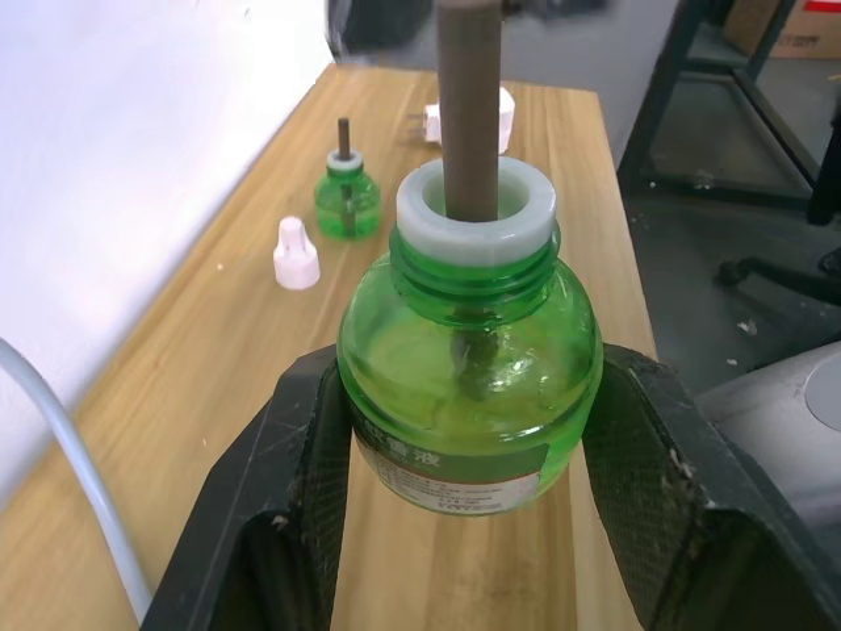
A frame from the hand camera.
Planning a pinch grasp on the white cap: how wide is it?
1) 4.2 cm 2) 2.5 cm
2
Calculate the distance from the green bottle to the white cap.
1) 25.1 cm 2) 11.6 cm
1
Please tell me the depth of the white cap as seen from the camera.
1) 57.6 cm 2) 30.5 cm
2
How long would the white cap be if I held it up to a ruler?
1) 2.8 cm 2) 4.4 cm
2
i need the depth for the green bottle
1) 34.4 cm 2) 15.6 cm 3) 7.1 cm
3
